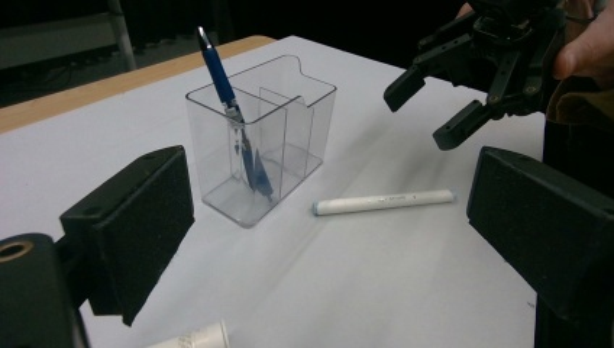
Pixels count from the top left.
camera to the blue pen near (228, 102) distance pls
In mm, please.
238 millimetres
Measure how far pixel (487, 308) and the blue pen near (228, 102) are from each other. In mm, please.
245 millimetres
Give me the depth of the white pen near (384, 200). In mm, please.
292 millimetres
